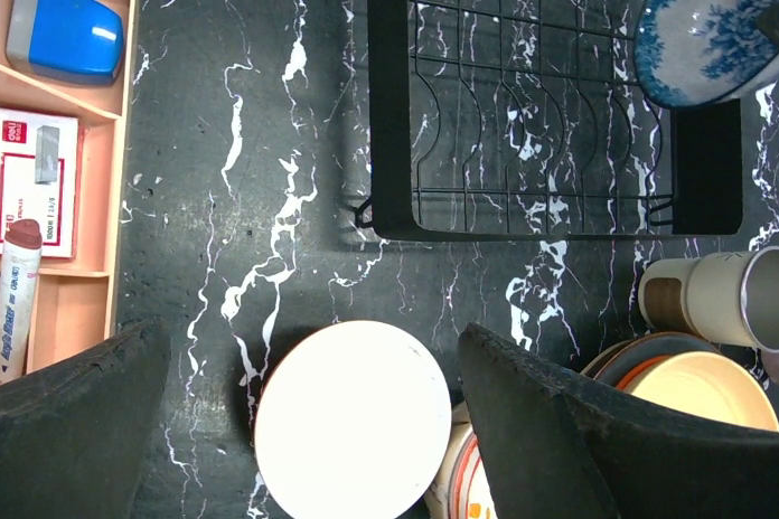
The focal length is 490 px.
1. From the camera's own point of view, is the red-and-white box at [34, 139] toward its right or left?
left
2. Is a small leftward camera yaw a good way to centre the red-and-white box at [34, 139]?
yes
